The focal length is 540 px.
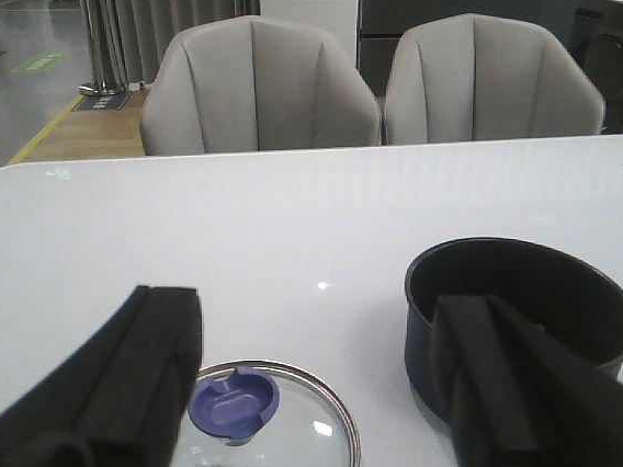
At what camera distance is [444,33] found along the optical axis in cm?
118.2

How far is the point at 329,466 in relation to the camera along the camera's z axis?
1.296 ft

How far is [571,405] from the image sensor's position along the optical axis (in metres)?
0.075

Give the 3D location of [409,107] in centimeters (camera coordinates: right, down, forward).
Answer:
(21.0, -26.9, 113.6)

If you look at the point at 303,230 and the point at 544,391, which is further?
the point at 303,230

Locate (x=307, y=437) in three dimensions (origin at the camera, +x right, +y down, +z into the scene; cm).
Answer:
(-0.3, 15.3, 41.6)

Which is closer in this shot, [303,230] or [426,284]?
[426,284]

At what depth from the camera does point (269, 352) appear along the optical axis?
1.615 feet

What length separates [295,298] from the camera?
560 mm

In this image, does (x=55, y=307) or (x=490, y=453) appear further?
(x=55, y=307)

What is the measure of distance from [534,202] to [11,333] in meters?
0.651

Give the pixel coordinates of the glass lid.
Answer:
(308, 429)

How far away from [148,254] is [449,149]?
1.768ft

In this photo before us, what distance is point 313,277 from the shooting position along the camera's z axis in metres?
0.593

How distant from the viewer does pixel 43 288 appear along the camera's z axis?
581 millimetres

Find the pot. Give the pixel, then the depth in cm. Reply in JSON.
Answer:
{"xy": [537, 274], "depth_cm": 47.7}

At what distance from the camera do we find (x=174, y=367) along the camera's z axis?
0.094 meters

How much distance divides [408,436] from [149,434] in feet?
1.210

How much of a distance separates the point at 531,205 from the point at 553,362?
71.3 cm
